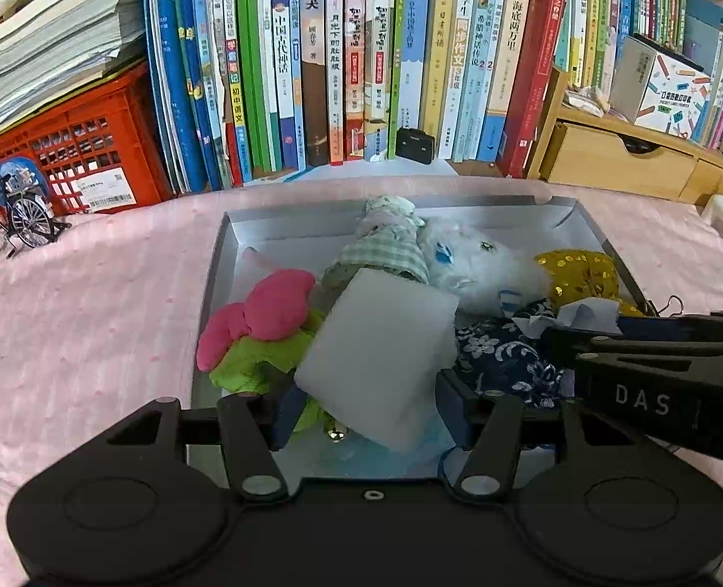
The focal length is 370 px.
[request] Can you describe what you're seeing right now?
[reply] My black gripper is around a white block over a grey tray of soft toys and fabric items, on a pink cloth with a row of books behind it.
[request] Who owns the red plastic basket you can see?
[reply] I can't tell from a photo.
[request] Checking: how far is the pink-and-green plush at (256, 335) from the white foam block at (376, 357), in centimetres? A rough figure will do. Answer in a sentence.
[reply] Taking depth into account, the pink-and-green plush at (256, 335) and the white foam block at (376, 357) are 6 centimeters apart.
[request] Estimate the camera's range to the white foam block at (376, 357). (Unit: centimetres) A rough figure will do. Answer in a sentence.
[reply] The scene depth at the white foam block at (376, 357) is 14 centimeters.
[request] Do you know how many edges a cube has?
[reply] Twelve
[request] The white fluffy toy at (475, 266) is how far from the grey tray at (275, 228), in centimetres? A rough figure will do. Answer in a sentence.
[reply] In the real scene, the grey tray at (275, 228) and the white fluffy toy at (475, 266) are separated by 15 centimeters, point to point.
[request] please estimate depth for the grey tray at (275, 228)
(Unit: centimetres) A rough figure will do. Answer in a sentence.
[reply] The grey tray at (275, 228) has a depth from the camera of 28 centimeters.
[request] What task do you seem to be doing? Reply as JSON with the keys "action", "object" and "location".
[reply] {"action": "picking up or placing", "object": "white block", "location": "grey tray of soft items"}
